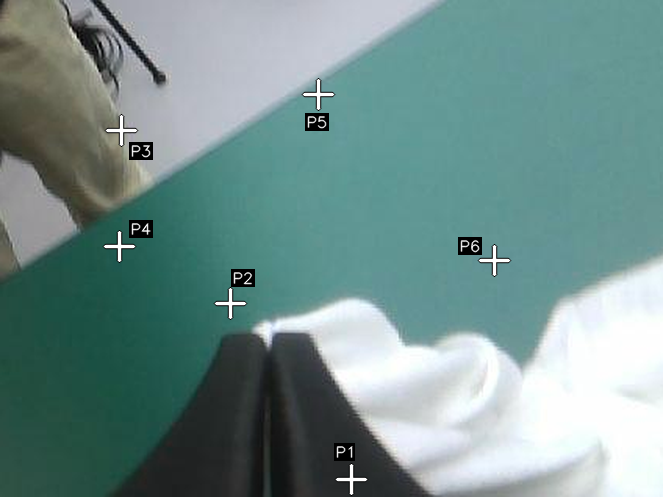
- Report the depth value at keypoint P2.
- Roughly 0.581 metres from the viewpoint.
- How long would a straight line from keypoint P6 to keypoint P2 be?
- I get 0.193 metres.
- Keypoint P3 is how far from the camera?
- Depth: 1.043 metres.
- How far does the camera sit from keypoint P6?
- I'd say 0.550 metres.
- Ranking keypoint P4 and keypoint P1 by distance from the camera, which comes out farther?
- Keypoint P4, it's more distant.
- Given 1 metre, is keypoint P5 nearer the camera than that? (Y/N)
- Y
